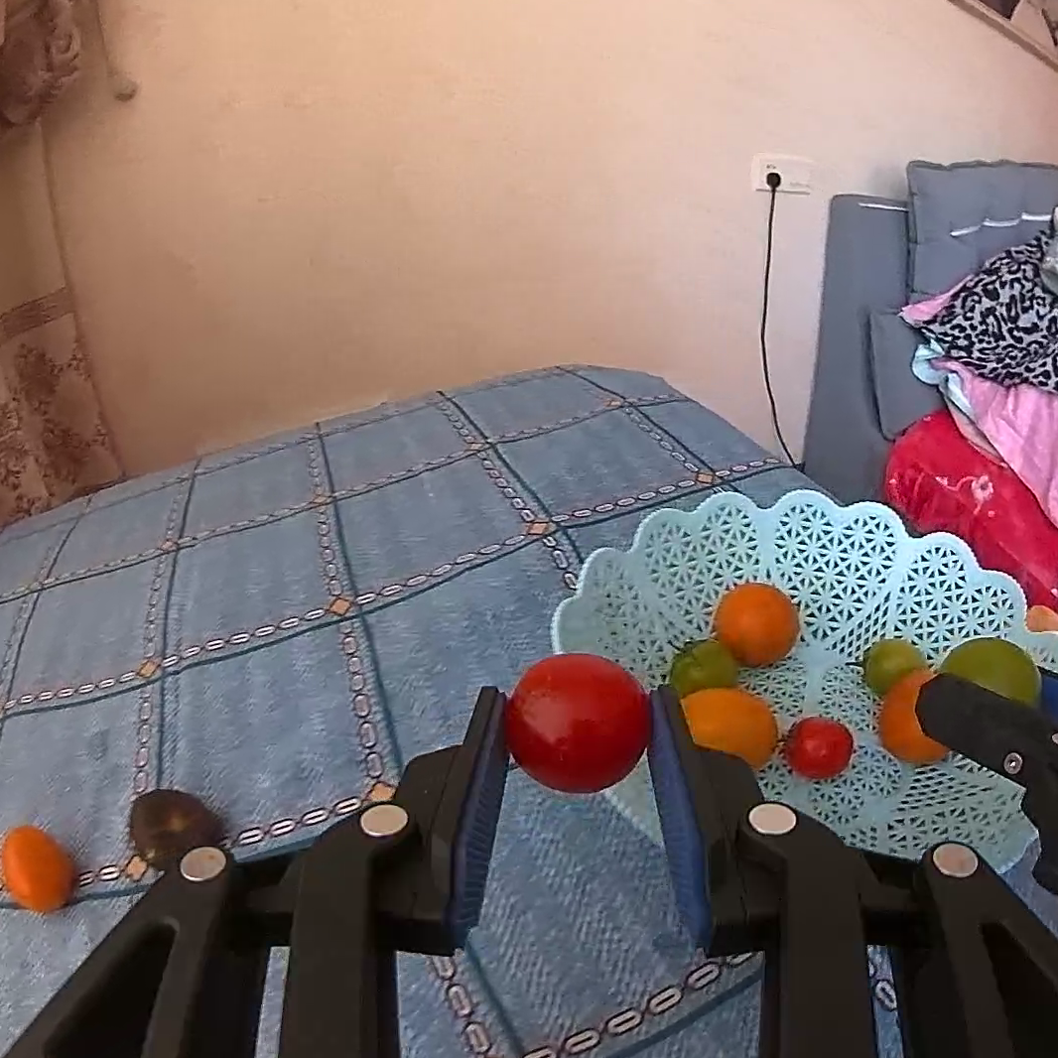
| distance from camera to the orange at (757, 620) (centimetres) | 26.0 |
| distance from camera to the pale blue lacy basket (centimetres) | 28.8 |
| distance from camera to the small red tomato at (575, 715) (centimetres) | 11.0 |
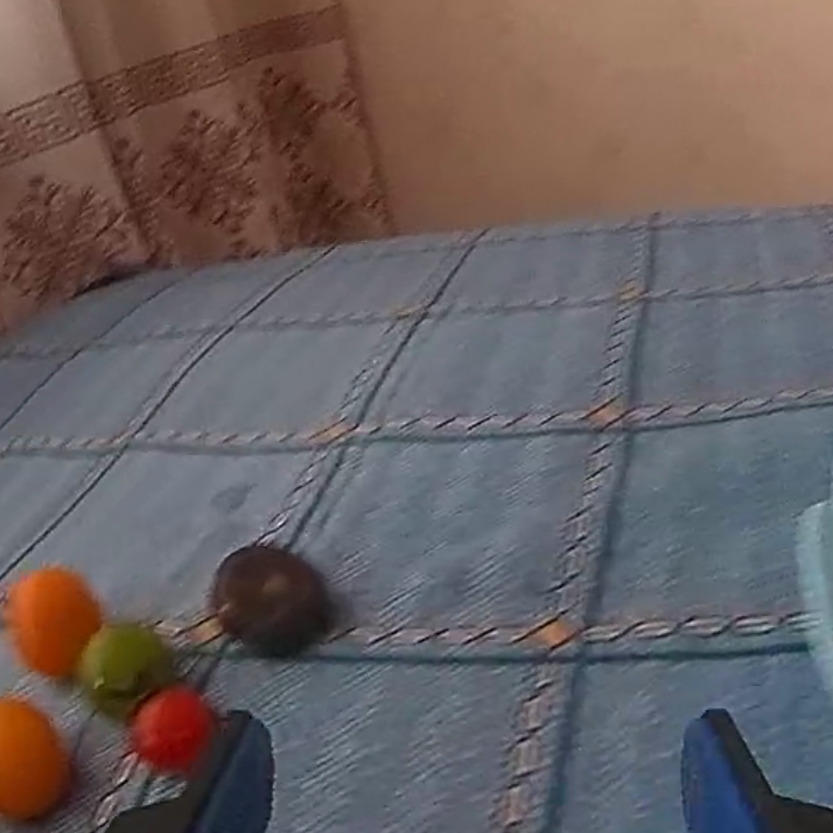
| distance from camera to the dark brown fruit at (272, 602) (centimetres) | 27.9 |
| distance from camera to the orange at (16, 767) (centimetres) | 23.1 |
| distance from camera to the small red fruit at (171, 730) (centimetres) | 24.1 |
